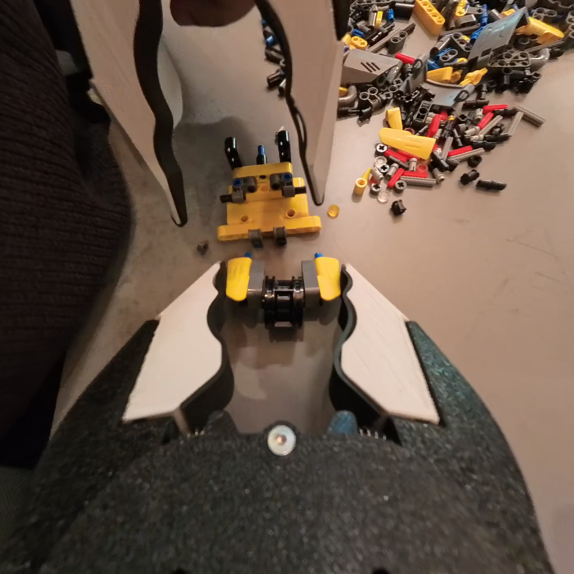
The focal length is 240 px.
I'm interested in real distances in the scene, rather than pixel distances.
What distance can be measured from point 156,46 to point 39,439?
237 millimetres

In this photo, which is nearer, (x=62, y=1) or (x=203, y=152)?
(x=62, y=1)

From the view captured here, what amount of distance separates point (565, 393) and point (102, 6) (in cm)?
26.8

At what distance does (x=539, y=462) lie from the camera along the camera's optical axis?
4.85 inches

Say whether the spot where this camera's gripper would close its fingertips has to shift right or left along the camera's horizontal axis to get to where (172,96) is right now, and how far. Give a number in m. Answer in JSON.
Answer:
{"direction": "left", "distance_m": 0.071}

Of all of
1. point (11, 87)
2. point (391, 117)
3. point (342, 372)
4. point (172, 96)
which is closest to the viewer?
point (342, 372)

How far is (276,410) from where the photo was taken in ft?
0.457

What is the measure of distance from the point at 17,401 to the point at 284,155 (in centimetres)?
20.6

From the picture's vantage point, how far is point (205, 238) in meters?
0.173

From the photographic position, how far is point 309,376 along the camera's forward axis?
143 mm

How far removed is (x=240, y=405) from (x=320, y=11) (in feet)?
0.592

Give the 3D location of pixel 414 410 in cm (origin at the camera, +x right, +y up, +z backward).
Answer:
(3.3, -3.2, -6.2)

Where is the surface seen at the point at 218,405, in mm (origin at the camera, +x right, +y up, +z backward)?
(-20, -35, -71)

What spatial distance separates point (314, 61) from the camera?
93mm

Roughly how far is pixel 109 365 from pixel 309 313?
10.5 centimetres

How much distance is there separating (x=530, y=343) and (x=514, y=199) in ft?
0.315

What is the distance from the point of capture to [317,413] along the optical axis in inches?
5.41

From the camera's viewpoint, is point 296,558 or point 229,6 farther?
point 229,6

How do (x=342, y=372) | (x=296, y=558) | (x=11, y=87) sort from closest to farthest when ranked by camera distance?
(x=296, y=558), (x=342, y=372), (x=11, y=87)

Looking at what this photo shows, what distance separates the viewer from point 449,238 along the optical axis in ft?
0.522

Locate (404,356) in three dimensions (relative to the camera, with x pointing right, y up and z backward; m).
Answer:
(0.037, -0.022, -0.076)

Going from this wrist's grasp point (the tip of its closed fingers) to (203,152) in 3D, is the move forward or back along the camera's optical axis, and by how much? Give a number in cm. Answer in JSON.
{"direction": "forward", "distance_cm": 4.0}

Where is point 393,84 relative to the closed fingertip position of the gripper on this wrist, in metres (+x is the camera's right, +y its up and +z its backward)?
(0.085, 0.148, -0.040)

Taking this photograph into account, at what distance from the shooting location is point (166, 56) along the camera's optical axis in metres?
0.159

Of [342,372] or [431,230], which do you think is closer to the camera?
[342,372]

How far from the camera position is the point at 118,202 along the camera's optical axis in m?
0.172

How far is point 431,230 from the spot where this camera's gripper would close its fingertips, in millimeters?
100
